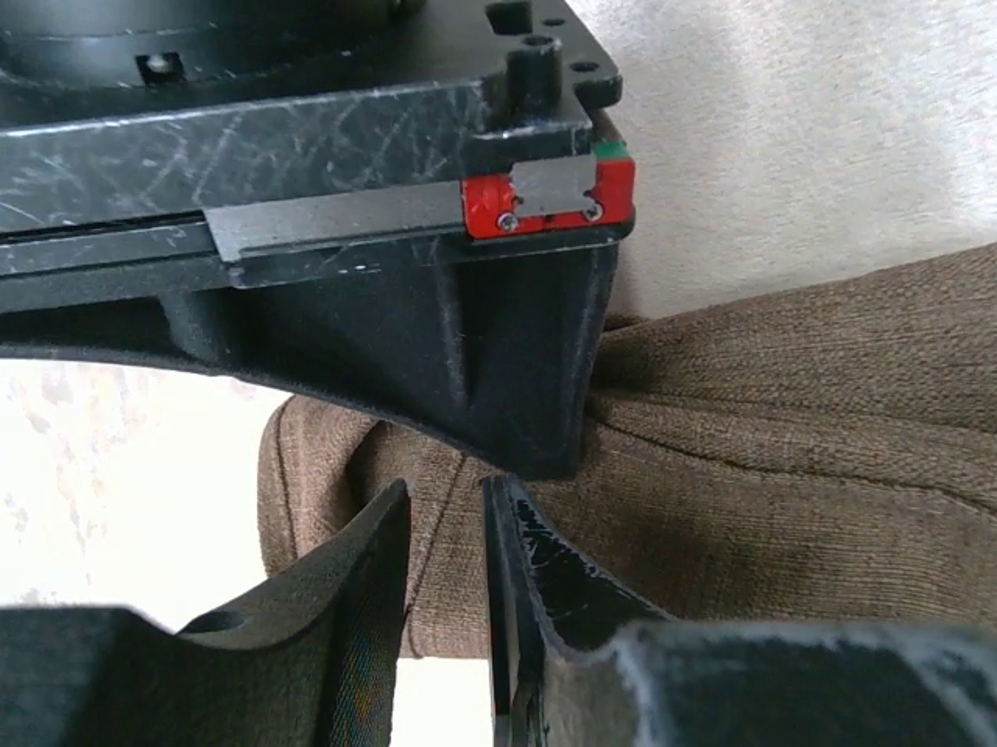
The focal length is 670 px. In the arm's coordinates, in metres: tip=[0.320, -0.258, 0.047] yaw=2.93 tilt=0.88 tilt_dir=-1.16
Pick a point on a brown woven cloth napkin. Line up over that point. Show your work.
Brown woven cloth napkin: pixel (863, 439)
Going straight down, the gripper lands at: (533, 460)
Offset right in the picture ~ 0.076 m
Offset up in the picture ~ 0.018 m
Picture right, in the arm's axes = (cos(yaw), sin(yaw)) = (cos(2.93), sin(2.93)) = (-0.978, 0.210)
Picture up, in the arm's axes = (-sin(yaw), cos(yaw)) = (-0.210, -0.978)
Move = offset right * picture right + offset up * picture up = 0.076 * (-0.978, 0.210) + 0.018 * (-0.210, -0.978) = (-0.078, -0.002) m
Target = tip + move = (0.320, -0.258) + (-0.078, -0.002) = (0.242, -0.260) m
Length of the move = sqrt((-0.078)**2 + (-0.002)**2) = 0.078 m
Lined up before moving (within 0.02 m)? 0.078 >= 0.02, so no
